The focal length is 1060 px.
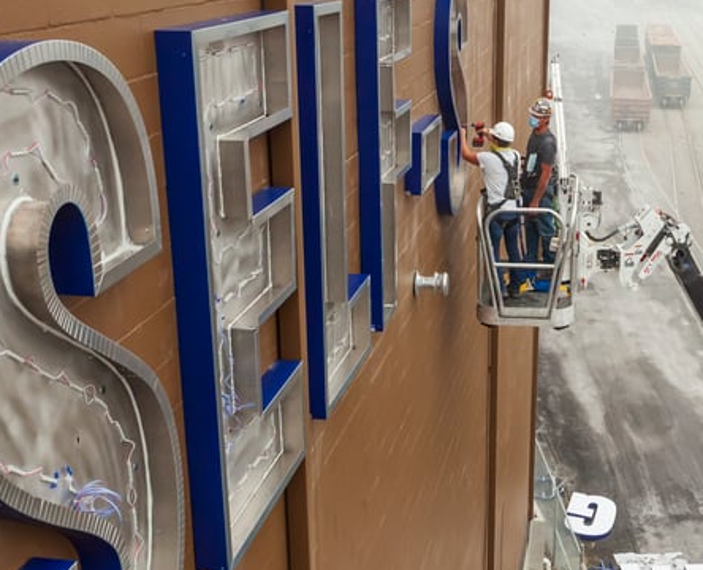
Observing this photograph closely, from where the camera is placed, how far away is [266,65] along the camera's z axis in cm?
393

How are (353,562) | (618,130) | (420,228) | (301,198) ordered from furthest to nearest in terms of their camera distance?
1. (618,130)
2. (420,228)
3. (353,562)
4. (301,198)

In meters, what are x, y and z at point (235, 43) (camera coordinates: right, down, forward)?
(-0.39, -0.82, 3.60)

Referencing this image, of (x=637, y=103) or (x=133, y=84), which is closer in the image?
(x=133, y=84)

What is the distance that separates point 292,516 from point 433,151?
12.1 feet

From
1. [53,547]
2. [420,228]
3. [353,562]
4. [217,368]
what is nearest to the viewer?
[53,547]

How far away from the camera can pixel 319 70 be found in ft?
14.8

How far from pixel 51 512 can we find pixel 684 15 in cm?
4566

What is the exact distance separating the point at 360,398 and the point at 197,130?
293cm

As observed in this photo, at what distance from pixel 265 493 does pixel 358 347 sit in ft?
5.42

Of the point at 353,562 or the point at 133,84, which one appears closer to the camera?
the point at 133,84

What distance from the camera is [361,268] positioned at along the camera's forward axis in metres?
5.91

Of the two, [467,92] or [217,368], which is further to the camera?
[467,92]

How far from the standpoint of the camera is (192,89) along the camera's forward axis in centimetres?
312

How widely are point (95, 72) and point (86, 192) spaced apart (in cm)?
30

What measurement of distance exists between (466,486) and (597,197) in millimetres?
5484

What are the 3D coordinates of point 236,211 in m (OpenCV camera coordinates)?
(-0.38, -0.24, 3.51)

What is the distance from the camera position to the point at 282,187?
4206 millimetres

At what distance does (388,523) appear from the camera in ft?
21.7

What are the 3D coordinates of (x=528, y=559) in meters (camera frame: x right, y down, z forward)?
(2.86, 4.45, 17.22)

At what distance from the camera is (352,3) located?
18.1 feet

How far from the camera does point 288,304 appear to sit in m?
4.36

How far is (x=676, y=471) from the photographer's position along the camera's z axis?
25075mm
